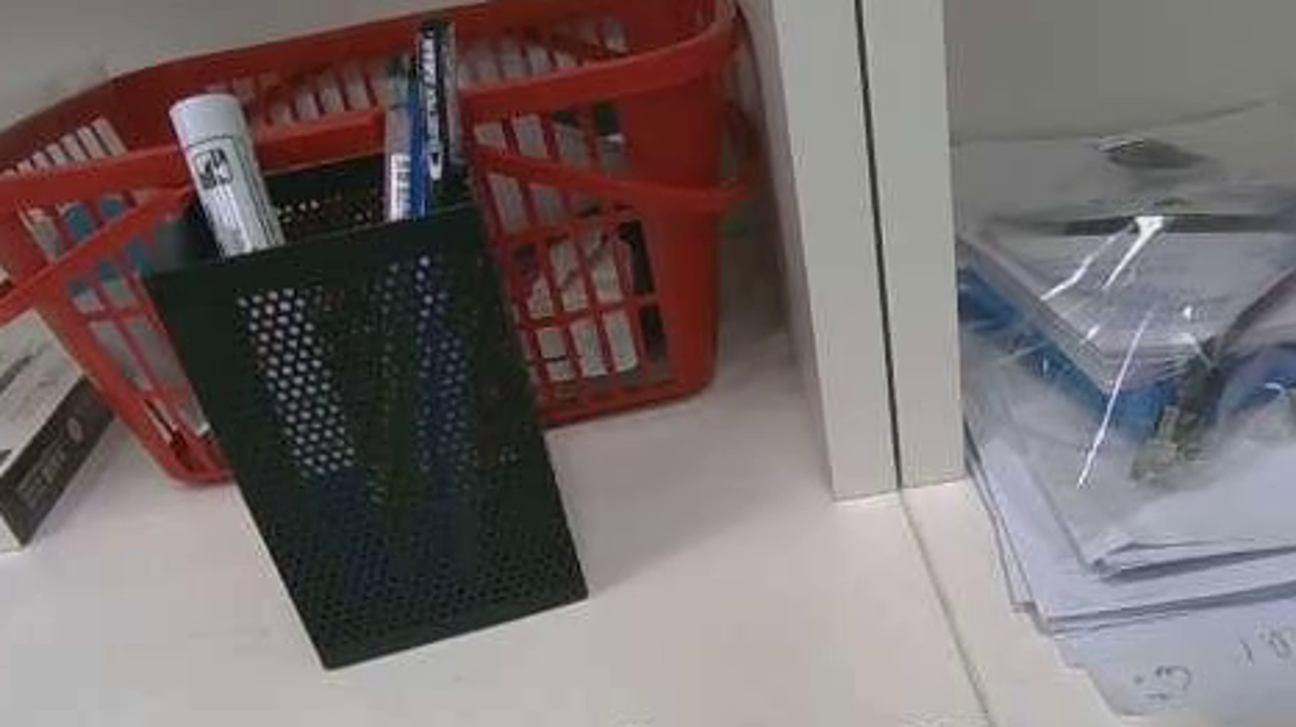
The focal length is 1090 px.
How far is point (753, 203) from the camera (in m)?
0.43
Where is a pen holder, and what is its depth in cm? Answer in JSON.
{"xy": [351, 356], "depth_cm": 24.4}
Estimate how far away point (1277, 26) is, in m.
0.48
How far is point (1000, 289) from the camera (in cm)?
32.3
